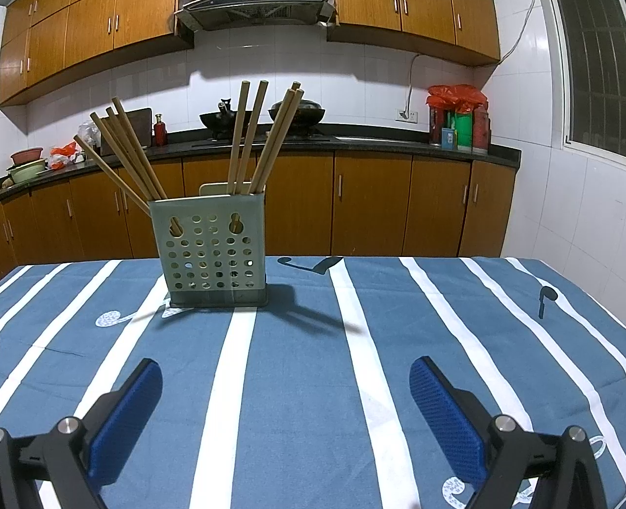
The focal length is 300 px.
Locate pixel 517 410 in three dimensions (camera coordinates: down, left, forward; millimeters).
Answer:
(143, -204, 213)

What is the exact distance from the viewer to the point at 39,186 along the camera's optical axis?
127.3cm

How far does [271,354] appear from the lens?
29.3cm

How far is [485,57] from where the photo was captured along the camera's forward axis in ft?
4.737

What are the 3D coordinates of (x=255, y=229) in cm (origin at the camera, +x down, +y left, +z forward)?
(-2.9, 6.4, 33.2)

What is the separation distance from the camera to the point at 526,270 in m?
0.507

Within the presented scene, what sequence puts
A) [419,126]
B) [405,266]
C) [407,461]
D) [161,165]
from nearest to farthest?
[407,461] < [405,266] < [161,165] < [419,126]

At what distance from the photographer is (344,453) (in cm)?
19.0

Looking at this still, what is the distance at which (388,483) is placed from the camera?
0.541ft

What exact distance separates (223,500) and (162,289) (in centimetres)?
32.1

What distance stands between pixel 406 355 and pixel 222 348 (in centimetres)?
19.5

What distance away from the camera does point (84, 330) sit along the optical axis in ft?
0.960

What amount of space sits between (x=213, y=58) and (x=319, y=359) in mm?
2082

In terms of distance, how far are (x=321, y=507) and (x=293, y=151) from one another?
1443 mm

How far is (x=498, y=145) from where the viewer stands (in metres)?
1.667

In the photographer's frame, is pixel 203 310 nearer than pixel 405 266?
Yes

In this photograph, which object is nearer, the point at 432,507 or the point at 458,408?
the point at 458,408

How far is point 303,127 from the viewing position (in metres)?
1.597

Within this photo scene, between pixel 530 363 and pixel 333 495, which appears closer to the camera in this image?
pixel 333 495

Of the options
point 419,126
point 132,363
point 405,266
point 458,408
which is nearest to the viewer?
point 458,408

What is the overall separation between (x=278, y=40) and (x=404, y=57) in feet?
2.874

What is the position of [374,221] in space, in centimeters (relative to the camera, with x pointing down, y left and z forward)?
(-17.8, -33.5, 160.8)

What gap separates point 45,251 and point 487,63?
3.329m
